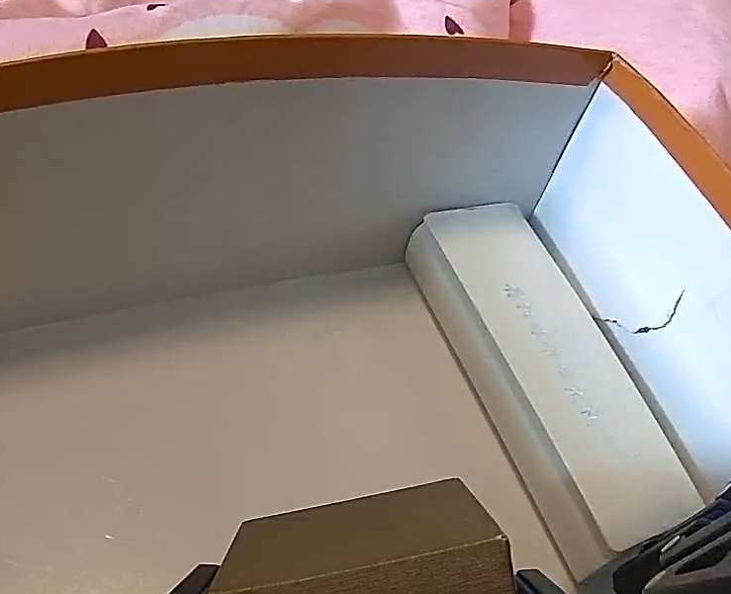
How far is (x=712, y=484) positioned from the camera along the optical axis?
25.1cm

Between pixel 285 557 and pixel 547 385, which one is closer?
pixel 285 557

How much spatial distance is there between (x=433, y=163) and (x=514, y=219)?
53 millimetres

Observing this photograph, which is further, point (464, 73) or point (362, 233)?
point (362, 233)

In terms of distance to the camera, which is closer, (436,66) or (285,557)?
(285,557)

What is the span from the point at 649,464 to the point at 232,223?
0.175m

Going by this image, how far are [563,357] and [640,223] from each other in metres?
0.061

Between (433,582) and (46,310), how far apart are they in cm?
19.2

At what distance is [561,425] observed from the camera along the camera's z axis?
0.250 m

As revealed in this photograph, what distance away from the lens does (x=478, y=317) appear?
0.901 feet

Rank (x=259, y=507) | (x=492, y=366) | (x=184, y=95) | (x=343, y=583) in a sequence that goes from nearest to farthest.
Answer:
(x=343, y=583), (x=184, y=95), (x=259, y=507), (x=492, y=366)

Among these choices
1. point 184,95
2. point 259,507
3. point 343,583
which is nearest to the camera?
point 343,583

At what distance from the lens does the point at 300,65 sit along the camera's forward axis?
219mm

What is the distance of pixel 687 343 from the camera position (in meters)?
0.257

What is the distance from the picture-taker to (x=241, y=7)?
1.119 feet

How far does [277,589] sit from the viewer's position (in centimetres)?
12.2

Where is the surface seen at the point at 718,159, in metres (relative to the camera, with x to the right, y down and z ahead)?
(0.122, -0.051, 0.234)

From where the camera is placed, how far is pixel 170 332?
0.273 m

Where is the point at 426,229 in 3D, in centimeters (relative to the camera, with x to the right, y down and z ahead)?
(2.5, -2.8, 30.0)

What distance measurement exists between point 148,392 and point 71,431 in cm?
3.1

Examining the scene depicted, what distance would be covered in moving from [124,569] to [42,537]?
0.030 m

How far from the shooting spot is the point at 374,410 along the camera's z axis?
271mm

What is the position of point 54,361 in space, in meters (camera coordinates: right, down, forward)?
(-0.114, 0.021, 0.254)
